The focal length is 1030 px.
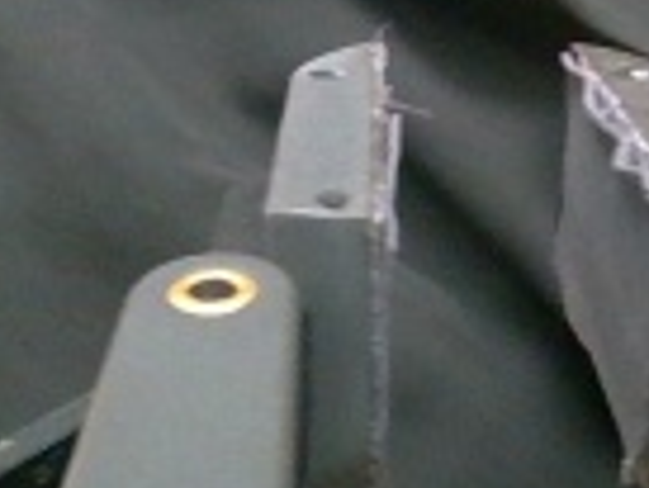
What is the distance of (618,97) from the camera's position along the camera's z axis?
9.4 centimetres

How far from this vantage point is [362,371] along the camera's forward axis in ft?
0.257

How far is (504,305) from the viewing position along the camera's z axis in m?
0.189

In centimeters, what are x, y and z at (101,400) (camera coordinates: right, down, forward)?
(-1.3, 0.9, 6.3)

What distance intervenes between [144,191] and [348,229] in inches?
4.66

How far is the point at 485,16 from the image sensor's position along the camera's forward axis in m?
0.213

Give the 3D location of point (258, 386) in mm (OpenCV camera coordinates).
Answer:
(-4, 8, 63)

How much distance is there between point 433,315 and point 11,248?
76 mm

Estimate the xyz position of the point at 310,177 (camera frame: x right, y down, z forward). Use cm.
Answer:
(-0.1, -0.5, 8.0)

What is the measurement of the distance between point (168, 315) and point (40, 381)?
11.5 centimetres

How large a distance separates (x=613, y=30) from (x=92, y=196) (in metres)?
0.111

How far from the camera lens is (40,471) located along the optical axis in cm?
7.0

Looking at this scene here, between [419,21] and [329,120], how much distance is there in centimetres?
13.1

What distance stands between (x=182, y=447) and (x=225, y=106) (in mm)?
149

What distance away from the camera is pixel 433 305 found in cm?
18.7

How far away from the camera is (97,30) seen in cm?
20.6

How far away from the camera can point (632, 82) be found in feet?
0.320

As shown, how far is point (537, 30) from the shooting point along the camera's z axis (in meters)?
0.212
